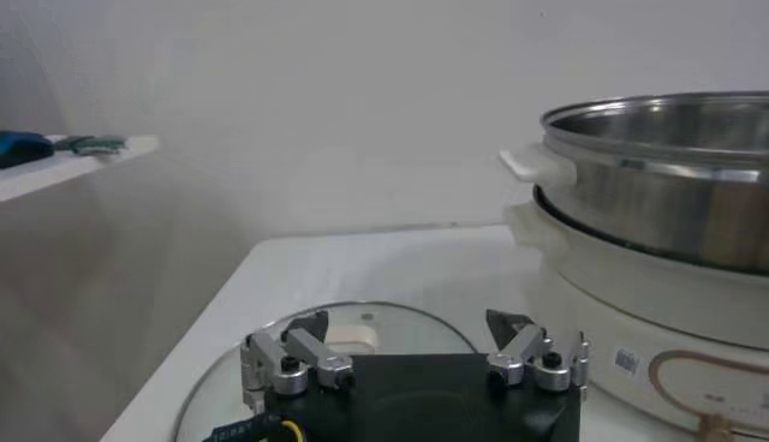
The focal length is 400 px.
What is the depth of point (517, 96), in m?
0.61
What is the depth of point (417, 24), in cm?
58.0
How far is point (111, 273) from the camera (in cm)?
77.1
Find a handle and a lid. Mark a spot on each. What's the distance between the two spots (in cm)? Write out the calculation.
Handle: pixel (537, 166), depth ≈ 31.1 cm
Lid: pixel (421, 335), depth ≈ 41.4 cm
Offset in the image plane ≈ 18.1 cm
Depth offset = 41.4 - 31.1 = 10.3 cm
Straight-line distance = √(offset in the image plane² + depth offset²) = √(18.1² + 10.3²) = 20.8 cm
